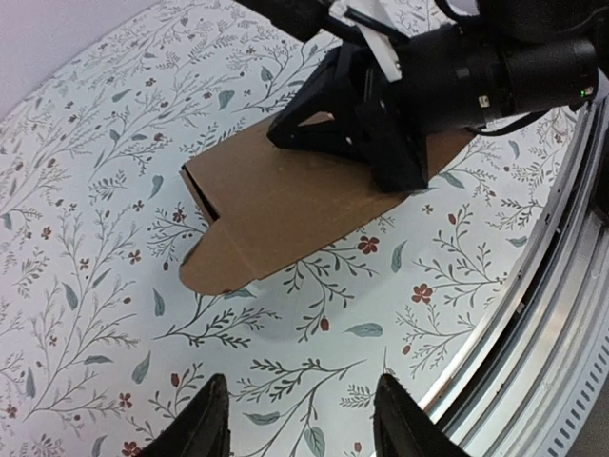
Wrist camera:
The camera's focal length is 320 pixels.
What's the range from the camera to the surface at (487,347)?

0.236 meters

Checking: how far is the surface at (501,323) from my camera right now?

0.243 meters

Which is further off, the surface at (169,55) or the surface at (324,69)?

the surface at (169,55)

